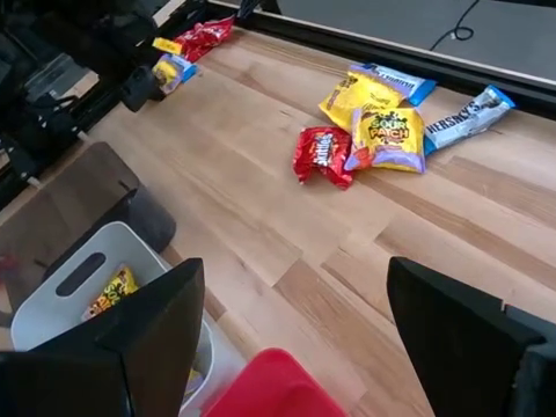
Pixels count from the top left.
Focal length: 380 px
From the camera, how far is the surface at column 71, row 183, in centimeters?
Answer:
44.4 centimetres.
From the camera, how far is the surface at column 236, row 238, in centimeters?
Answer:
39.4 centimetres.
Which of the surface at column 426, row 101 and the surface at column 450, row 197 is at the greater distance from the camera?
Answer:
The surface at column 426, row 101.
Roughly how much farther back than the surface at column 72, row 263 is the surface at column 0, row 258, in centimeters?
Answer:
7.2 centimetres.
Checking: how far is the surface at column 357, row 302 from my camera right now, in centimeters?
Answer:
31.5 centimetres.
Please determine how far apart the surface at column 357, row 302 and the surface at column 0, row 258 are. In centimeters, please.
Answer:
40.3 centimetres.
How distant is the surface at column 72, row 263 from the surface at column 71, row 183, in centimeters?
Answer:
13.8 centimetres.
